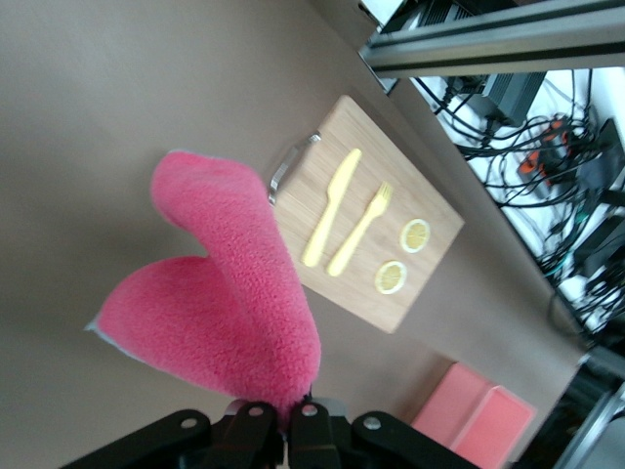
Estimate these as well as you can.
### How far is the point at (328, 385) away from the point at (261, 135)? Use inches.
16.8 inches

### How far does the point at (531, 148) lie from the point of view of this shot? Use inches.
27.4 inches

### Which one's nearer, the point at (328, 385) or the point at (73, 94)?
the point at (73, 94)

